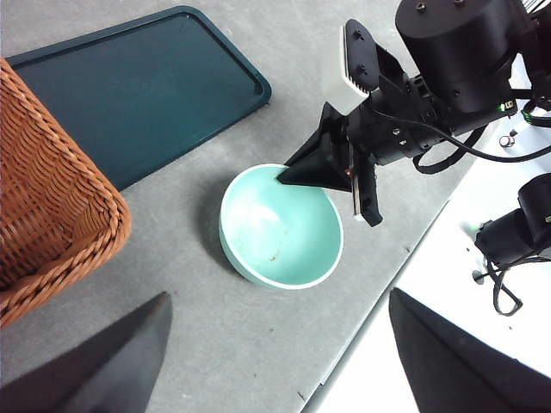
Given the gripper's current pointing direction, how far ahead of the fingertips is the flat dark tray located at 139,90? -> About 32.2 centimeters
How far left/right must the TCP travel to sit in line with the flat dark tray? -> 15.1 centimeters to the left
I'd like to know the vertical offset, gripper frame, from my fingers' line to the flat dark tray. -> 4.1 centimeters up
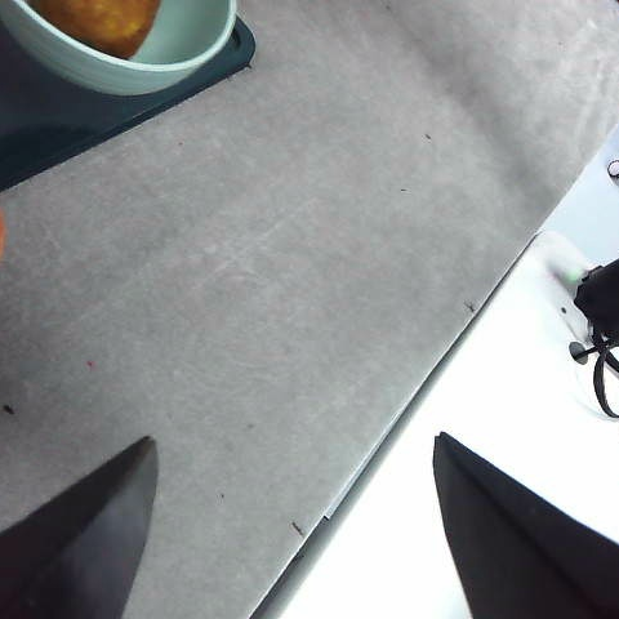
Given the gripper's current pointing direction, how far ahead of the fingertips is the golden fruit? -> About 23.2 centimeters
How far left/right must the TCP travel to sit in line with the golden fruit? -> 10.2 centimeters to the left
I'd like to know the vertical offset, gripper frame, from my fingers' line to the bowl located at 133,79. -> 7.6 centimeters up
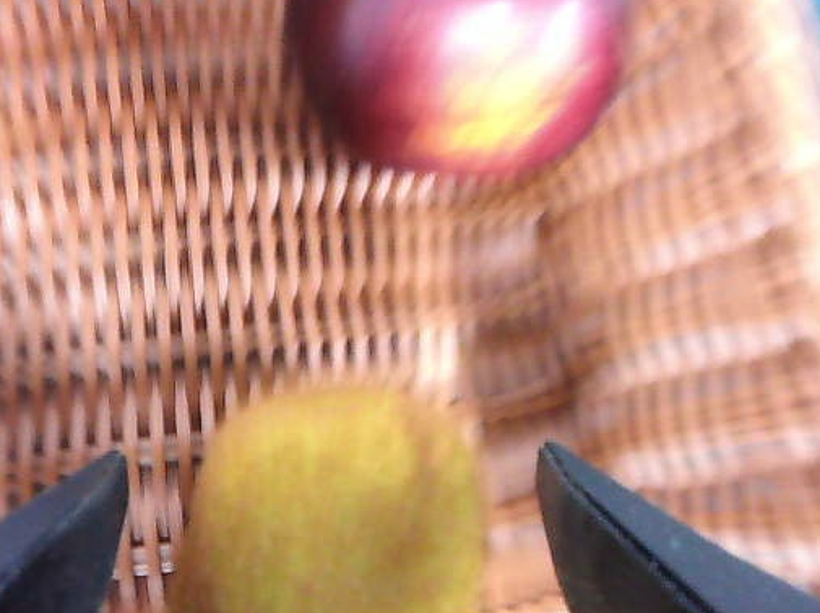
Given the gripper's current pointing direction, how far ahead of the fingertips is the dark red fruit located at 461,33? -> About 3.2 centimeters
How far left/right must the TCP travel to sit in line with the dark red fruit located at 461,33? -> 2.1 centimeters to the right
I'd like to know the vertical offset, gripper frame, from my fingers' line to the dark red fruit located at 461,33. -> 6.8 centimeters up
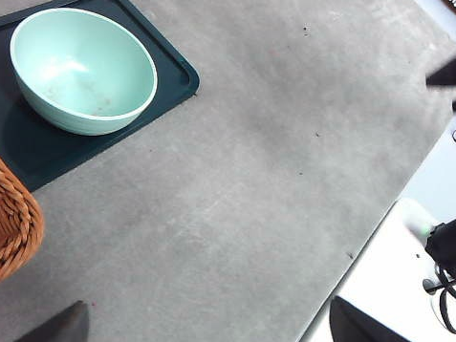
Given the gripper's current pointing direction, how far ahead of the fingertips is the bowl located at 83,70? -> About 33.9 centimeters
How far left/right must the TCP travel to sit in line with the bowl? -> 12.5 centimeters to the left
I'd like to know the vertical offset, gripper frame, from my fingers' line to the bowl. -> 4.7 centimeters up
